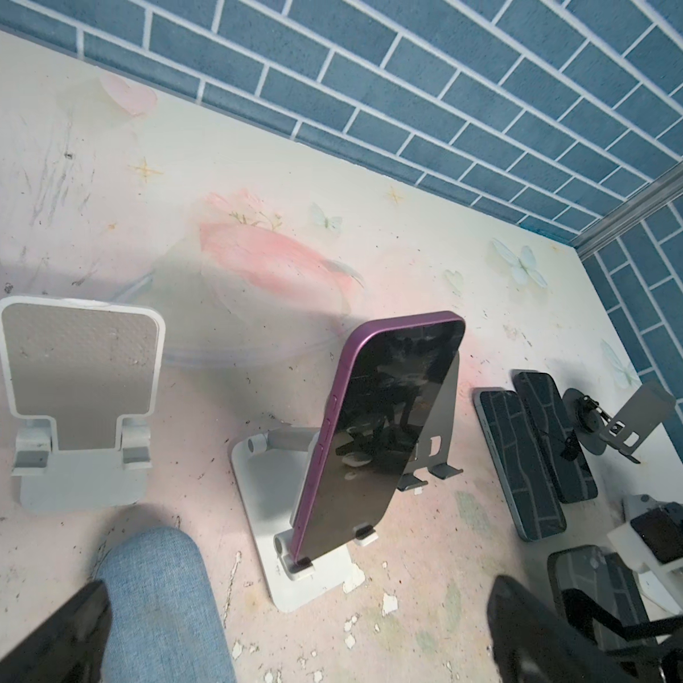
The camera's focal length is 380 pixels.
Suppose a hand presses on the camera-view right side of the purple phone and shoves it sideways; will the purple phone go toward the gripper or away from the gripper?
toward the gripper
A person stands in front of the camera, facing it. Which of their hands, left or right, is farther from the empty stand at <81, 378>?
left
